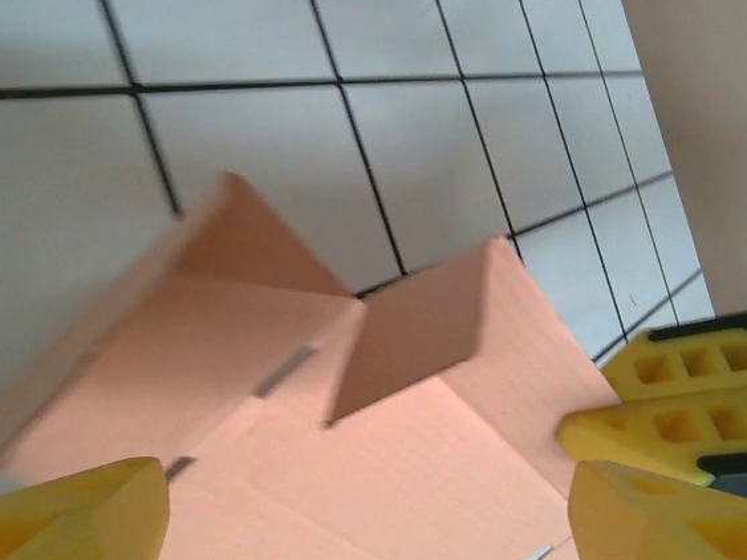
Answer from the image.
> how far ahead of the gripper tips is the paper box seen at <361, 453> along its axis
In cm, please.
4.9 centimeters.
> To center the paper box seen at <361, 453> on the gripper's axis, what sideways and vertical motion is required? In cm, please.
0.2 centimeters left and 3.9 centimeters down.
